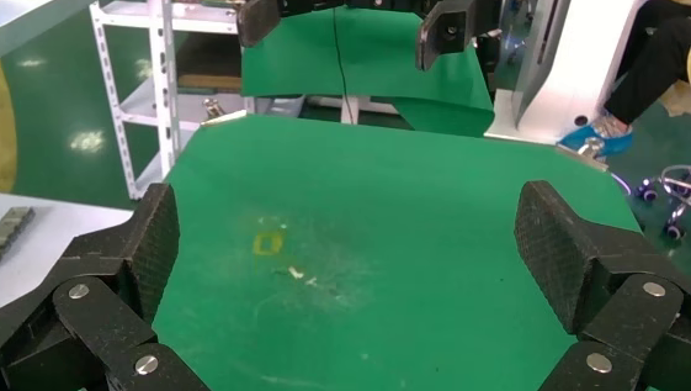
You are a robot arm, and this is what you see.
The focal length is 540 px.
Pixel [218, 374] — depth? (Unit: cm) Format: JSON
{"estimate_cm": 44.3}

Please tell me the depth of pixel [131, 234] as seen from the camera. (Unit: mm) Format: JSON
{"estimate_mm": 125}

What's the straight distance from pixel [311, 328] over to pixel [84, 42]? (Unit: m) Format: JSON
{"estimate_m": 2.817}

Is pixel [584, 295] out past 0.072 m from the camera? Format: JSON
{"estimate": true}

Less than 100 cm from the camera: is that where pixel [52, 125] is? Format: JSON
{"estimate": false}

